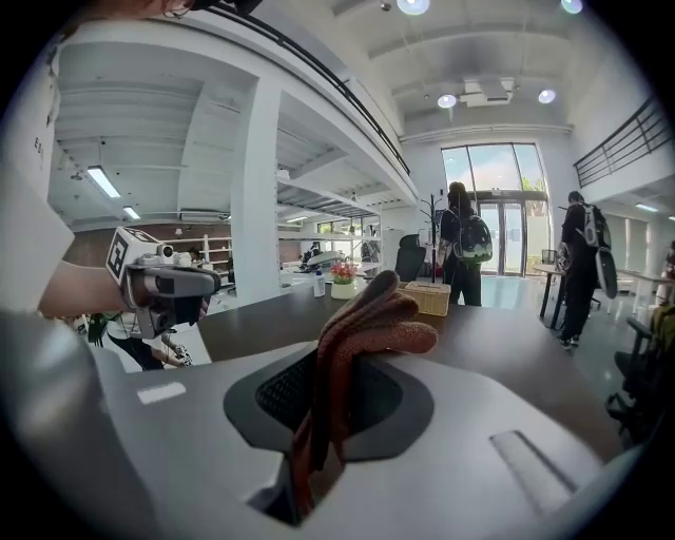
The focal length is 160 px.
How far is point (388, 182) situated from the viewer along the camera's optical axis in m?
3.27

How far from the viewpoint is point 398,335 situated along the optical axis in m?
0.08

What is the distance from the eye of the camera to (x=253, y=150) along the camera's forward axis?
2.746ft

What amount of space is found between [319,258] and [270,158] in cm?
123.3

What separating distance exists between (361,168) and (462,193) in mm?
2385

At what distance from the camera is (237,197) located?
0.89 m

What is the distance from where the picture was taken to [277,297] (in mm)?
849

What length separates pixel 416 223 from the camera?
530.9 cm

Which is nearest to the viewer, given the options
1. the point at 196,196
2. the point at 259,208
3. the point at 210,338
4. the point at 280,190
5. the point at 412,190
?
the point at 210,338

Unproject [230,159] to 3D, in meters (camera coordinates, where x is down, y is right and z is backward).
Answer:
(-1.795, -1.832, -2.169)

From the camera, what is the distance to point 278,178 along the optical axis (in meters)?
1.09

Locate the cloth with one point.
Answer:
(365, 332)

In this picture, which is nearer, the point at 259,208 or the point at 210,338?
the point at 210,338

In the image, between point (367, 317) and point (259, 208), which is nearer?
point (367, 317)

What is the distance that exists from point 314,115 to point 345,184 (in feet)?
9.45

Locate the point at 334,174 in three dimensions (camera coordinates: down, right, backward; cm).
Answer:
(-207.6, -3.3, -344.1)

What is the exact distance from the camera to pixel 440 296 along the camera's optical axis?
0.55m

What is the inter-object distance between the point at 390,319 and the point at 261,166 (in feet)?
3.86
